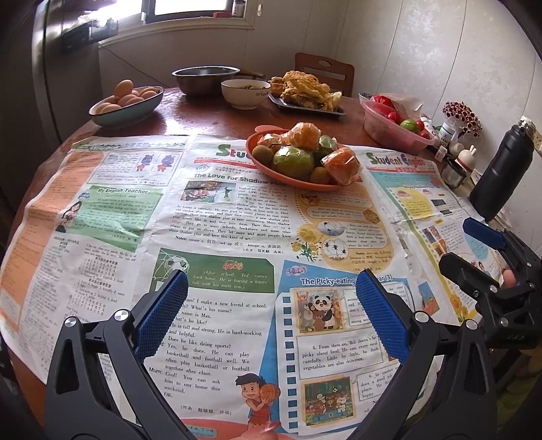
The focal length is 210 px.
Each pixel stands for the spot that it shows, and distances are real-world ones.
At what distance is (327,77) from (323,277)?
4.236ft

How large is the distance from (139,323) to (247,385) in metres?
0.097

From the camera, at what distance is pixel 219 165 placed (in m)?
0.261

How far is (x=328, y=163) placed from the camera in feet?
0.737

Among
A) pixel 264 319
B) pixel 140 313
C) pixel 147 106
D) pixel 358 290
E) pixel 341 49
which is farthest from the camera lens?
pixel 341 49

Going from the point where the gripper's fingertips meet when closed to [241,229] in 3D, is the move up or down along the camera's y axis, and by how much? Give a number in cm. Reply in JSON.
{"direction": "up", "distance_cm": 2.2}

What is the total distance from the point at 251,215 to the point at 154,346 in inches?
6.40

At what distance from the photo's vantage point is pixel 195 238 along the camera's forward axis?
0.610 ft

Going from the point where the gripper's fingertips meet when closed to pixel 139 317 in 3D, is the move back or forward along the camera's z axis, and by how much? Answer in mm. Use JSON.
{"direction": "back", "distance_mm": 67}

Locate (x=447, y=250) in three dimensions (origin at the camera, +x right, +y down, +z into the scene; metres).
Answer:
(0.263, 0.051, 0.225)

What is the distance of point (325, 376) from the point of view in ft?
0.389

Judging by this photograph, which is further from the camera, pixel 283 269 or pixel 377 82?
pixel 377 82

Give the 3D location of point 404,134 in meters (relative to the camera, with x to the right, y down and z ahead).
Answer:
(0.281, -0.172, 0.347)

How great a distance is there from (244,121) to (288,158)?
7.96 inches

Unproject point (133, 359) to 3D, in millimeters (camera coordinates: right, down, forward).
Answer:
(-41, 43, 41)

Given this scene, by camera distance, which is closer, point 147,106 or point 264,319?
point 264,319

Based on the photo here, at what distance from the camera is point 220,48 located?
892mm

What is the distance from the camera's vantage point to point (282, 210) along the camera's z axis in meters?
0.228

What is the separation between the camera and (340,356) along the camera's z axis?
0.430ft

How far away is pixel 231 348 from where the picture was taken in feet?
0.419

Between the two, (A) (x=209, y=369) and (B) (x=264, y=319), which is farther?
(B) (x=264, y=319)

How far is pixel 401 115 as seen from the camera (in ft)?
1.499

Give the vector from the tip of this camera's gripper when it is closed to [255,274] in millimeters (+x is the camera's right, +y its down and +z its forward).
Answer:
(-12, 14, 42)

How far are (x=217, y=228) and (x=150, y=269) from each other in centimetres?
7.6

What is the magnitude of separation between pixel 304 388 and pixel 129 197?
10.21 inches

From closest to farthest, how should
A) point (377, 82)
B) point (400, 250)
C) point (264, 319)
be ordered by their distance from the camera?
point (264, 319), point (400, 250), point (377, 82)

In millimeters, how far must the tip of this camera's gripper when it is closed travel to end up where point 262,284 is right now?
43
